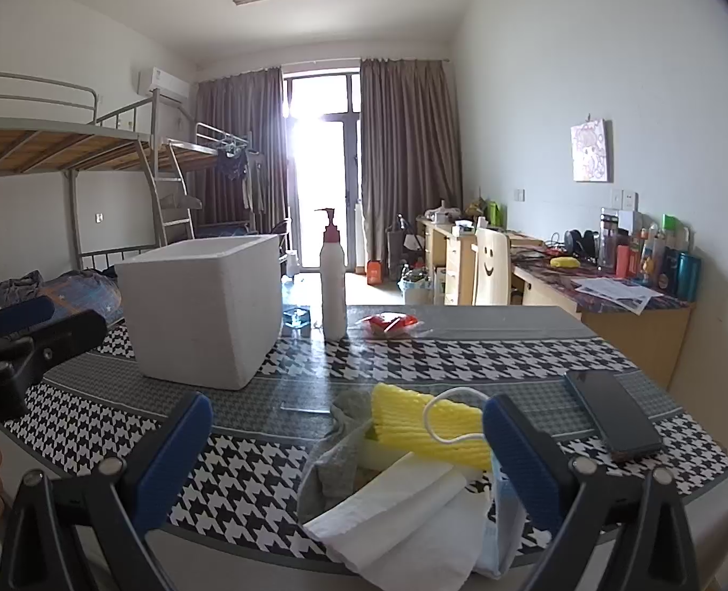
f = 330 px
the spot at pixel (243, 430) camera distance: 12 inches
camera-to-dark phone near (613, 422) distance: 10 inches
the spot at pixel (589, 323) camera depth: 25 inches
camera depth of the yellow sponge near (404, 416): 9 inches
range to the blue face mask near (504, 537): 5 inches
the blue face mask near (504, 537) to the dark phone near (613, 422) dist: 9 inches
